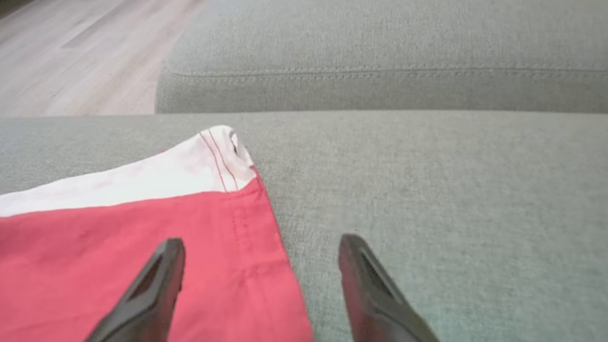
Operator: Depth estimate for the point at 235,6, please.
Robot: Roughly 48.8 centimetres
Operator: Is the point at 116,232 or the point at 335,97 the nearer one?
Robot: The point at 116,232
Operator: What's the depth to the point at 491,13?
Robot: Roughly 39.5 centimetres
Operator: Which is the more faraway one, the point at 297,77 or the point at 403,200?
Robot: The point at 297,77
